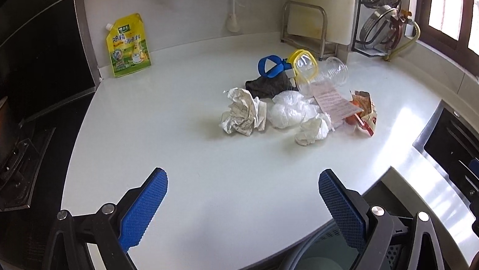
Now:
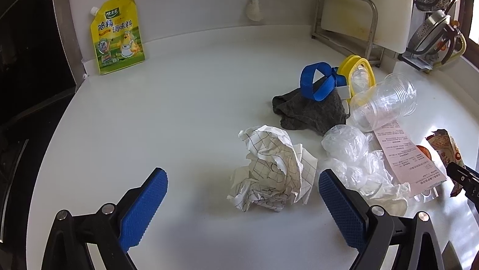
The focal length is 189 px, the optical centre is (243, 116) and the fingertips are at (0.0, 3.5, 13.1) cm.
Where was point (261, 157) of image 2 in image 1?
[234, 100]
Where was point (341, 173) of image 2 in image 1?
[281, 110]
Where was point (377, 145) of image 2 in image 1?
[315, 103]
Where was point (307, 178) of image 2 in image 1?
[261, 114]
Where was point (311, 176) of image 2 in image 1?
[264, 113]
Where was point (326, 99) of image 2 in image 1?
[277, 77]
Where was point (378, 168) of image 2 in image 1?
[309, 109]
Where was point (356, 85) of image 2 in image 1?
[301, 68]
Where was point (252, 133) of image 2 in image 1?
[229, 90]
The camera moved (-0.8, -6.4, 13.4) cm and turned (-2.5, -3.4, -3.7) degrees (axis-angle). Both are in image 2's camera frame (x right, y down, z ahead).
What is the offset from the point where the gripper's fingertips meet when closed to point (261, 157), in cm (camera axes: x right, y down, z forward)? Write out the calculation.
In image 1: (234, 100)
Lens distortion: small
With the camera's turn undone = (234, 100) rotated by (2.5, 3.4, 3.7) degrees = (247, 91)
Disparity in y = 91 − 157 = -66 px
Pixels from centre = 91 − 116 = -25 px
Depth = (focal length × move down − pixels from centre × move ahead) ÷ disparity = (189 × (-6.4) − (-25) × 13.4) ÷ (-66) = (-1209.6 − (-335)) ÷ (-66) = -874.6 ÷ (-66) = 13.3 cm
Right of the camera = (x − centre x) × depth ÷ focal length = (261 − 243) × 13.3 ÷ 189 = 1.3 cm
Down from the camera = (y − centre y) × depth ÷ focal length = (157 − 116) × 13.3 ÷ 189 = 2.9 cm
From the fingertips = (right, down, depth) − fingertips = (1.3, 2.9, 13.3) − (0.0, 3.5, 13.1) = (1.3, -0.6, 0.2) cm
Would closing now pinch that exact spot? yes
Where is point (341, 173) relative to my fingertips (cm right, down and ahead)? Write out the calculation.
In image 1: (281, 110)
Lens distortion: too large to triangulate
Estimated depth ≈ 13.6 cm
Right of the camera ≈ 8.0 cm
Down from the camera ≈ 4.7 cm
From the fingertips = (right, down, depth) − fingertips = (8.0, 4.7, 13.6) − (0.0, 3.5, 13.1) = (8.0, 1.2, 0.5) cm
Would closing now pinch that exact spot? no
